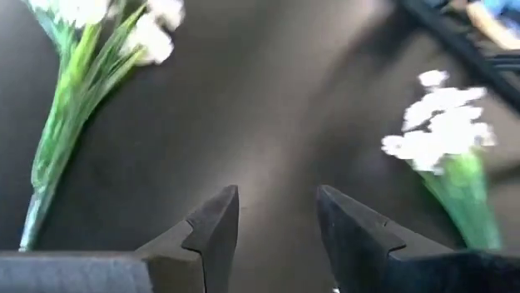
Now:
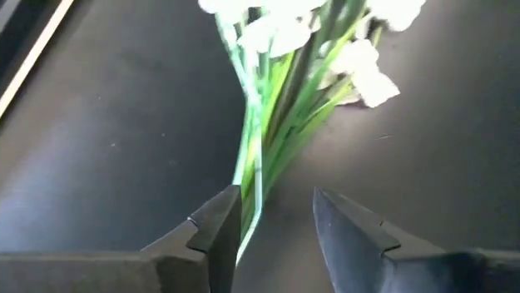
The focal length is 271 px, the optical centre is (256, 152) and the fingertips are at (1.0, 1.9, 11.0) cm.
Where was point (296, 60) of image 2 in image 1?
[98, 30]
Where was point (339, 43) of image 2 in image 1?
[133, 17]
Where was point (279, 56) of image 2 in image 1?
[81, 27]
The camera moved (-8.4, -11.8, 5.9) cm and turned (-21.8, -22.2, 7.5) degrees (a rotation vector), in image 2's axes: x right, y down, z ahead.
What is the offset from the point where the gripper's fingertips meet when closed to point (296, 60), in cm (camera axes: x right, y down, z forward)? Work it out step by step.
In image 1: (98, 30)
Lens distortion: small
Corrected for the turn = (98, 30) rotated by (21.8, 22.2, -7.5) degrees = (175, -72)
Parallax in y = -72 − 60 = -132 px
Pixels from centre = -72 − 152 = -224 px
Depth = (focal length × move down − pixels from centre × move ahead) ÷ parallax = (271 × (-11.8) − (-224) × 5.9) ÷ (-132) = (-3197.8 − (-1321.6)) ÷ (-132) = -1876.2 ÷ (-132) = 14.2 cm
Right of the camera = (x − centre x) × depth ÷ focal length = (296 − 256) × 14.2 ÷ 271 = 2.1 cm
Down from the camera = (y − centre y) × depth ÷ focal length = (60 − 152) × 14.2 ÷ 271 = -4.8 cm
From the fingertips = (right, down, depth) − fingertips = (2.1, -4.8, 14.2) − (1.0, 1.9, 11.0) = (1.1, -6.7, 3.2) cm
If I closed now, would that point be between the fingertips? no
